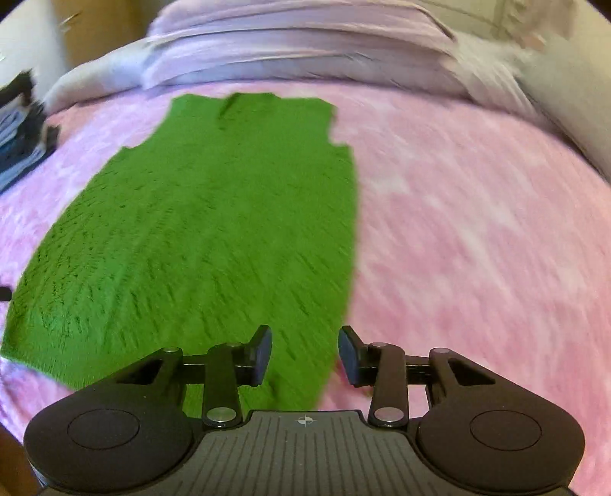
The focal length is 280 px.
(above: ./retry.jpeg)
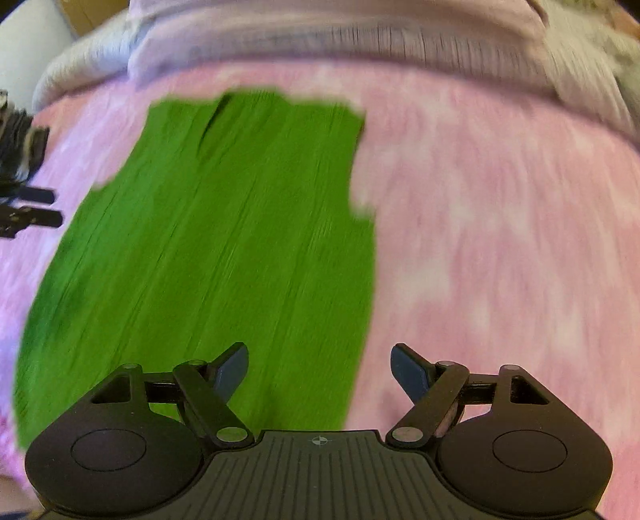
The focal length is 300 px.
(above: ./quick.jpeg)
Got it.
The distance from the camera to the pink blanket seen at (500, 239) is 0.247 m.
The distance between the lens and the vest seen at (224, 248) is 0.268 m.
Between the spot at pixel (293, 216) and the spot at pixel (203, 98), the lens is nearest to the spot at pixel (293, 216).
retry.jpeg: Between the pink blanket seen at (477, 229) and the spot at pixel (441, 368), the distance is 0.304 m.
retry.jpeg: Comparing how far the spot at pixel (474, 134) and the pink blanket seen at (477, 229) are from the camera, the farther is the spot at pixel (474, 134).
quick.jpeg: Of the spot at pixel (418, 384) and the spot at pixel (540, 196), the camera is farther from the spot at pixel (540, 196).
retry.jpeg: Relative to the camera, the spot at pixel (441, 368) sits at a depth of 0.075 m.
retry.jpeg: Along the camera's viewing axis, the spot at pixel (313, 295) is 0.241 m out.
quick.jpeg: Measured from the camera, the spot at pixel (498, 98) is 0.328 m away.
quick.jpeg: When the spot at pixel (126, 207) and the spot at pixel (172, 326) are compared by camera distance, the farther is the spot at pixel (126, 207).
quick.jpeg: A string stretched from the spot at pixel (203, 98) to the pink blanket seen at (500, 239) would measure 0.447 m.
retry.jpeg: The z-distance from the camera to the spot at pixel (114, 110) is 0.571 m.
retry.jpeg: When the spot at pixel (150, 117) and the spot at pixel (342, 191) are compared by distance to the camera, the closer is the spot at pixel (342, 191).
